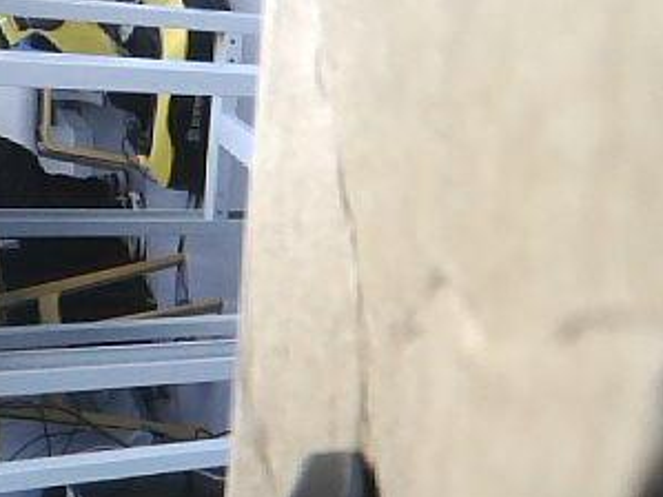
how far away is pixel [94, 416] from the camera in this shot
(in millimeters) 3489 mm
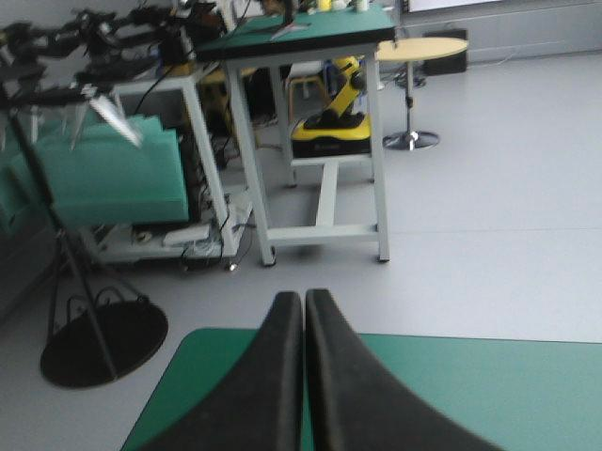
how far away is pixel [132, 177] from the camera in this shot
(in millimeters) 1617 mm
